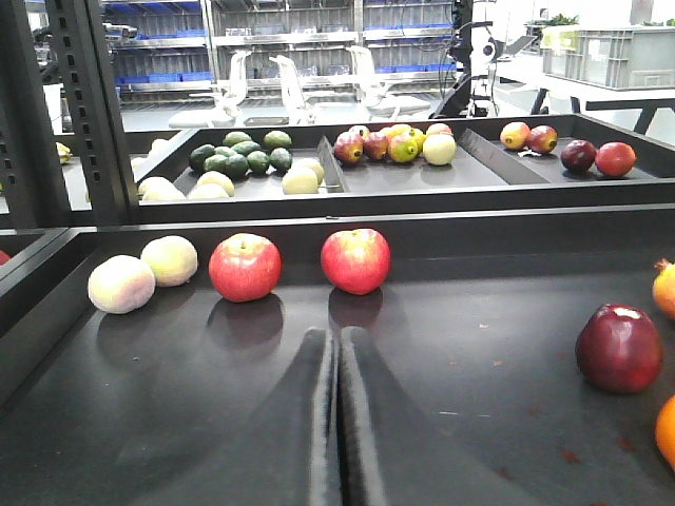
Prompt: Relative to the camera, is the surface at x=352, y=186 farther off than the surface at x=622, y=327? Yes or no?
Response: yes

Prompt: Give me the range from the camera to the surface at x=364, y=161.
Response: around 1443 mm

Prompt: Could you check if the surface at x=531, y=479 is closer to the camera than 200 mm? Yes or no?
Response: no

